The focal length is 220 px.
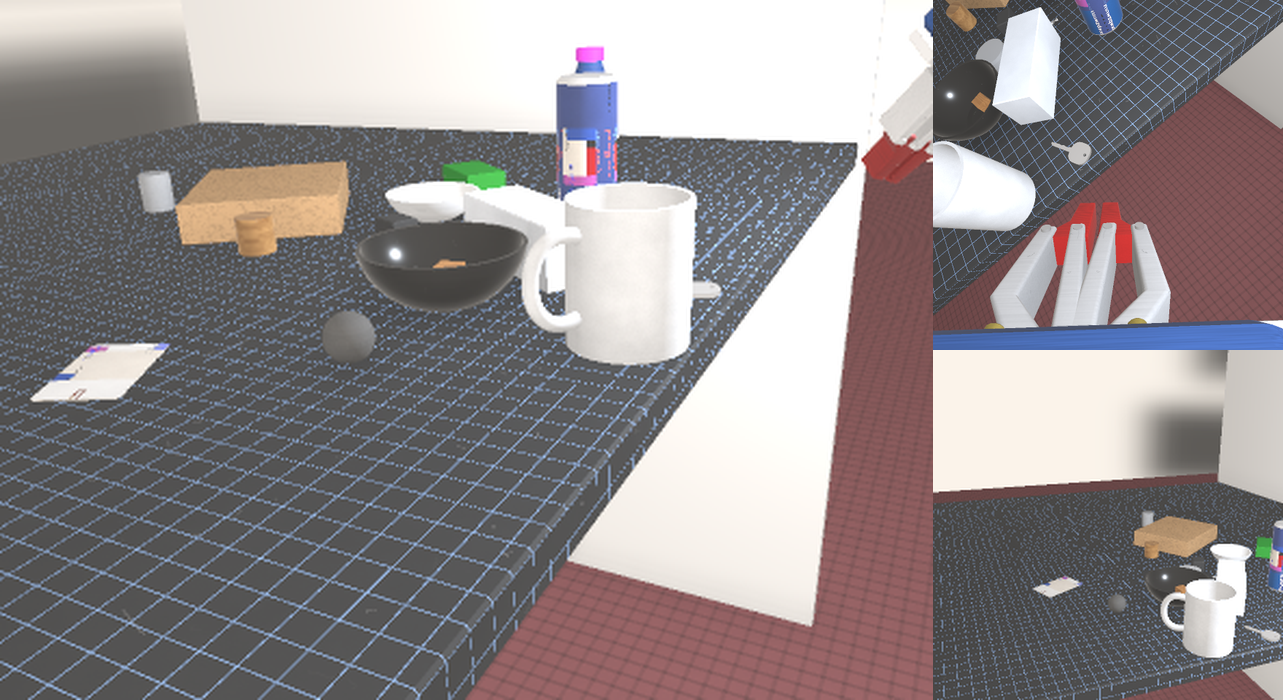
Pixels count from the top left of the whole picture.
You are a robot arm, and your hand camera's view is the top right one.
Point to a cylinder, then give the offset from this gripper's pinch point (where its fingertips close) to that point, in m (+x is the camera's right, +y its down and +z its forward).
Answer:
(991, 52), offset (-0.170, -0.210, 0.206)

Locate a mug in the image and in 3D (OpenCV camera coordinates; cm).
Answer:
[975,195], at (-11.6, 1.8, 20.0)

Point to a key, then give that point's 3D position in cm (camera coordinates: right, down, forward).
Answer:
(1077,152), at (-3.6, -2.7, 26.4)

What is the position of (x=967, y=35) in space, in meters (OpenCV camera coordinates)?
(-0.263, -0.262, 0.430)

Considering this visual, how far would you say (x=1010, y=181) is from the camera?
0.783ft

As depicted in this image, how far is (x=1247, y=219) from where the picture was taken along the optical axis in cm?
81.5

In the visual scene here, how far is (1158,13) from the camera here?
28.6 centimetres

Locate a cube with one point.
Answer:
(981, 101)

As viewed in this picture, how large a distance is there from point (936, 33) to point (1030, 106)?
0.388 m

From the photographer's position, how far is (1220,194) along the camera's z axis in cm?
87.4

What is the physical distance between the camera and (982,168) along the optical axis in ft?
0.688

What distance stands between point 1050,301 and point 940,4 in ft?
3.535

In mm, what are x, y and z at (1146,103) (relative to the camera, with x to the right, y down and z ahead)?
(46, -84, 254)

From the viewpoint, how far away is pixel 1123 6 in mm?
313

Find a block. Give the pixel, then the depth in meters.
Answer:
(1029, 68), 0.265 meters

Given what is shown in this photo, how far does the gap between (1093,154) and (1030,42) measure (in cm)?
16.1

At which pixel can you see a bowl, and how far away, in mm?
(958,106), 351 mm

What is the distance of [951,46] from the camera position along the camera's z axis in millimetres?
439

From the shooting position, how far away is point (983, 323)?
3.587 feet

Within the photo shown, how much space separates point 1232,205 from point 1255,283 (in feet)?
0.957
